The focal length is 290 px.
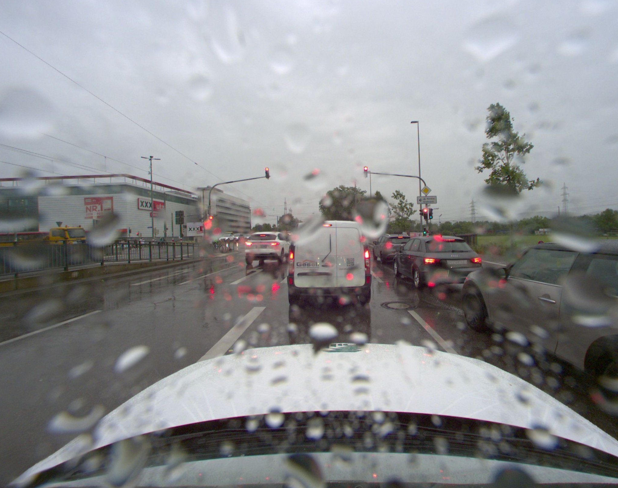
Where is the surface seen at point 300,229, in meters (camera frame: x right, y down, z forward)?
(-0.13, -0.30, 6.04)

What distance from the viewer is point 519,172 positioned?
49.3 ft

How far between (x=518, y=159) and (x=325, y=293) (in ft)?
55.4

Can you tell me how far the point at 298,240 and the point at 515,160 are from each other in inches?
637

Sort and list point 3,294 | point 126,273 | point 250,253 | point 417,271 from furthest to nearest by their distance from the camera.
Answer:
point 250,253 → point 126,273 → point 3,294 → point 417,271

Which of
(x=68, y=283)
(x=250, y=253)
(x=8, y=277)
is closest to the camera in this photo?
(x=8, y=277)

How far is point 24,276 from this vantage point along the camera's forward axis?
8836 millimetres

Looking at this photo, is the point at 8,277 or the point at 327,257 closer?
the point at 327,257

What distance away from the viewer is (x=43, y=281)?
361 inches

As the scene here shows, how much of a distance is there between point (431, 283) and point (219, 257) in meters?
16.4

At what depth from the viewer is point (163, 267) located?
14183 mm

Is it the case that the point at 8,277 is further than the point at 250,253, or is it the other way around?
the point at 250,253

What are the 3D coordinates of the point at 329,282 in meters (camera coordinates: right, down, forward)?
(0.45, 0.76, 5.88)

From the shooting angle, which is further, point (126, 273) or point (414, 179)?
point (414, 179)

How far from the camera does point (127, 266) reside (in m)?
12.6

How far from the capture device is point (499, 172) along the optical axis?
615 inches

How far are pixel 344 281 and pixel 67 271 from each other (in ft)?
30.4

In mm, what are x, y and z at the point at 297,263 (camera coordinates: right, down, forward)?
(-193, 381, 5986)

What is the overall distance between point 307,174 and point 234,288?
10.1 m

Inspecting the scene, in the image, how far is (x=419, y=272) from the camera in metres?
7.32

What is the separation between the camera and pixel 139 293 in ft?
44.4

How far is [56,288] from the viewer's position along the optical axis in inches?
355

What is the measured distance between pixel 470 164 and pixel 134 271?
21656 millimetres
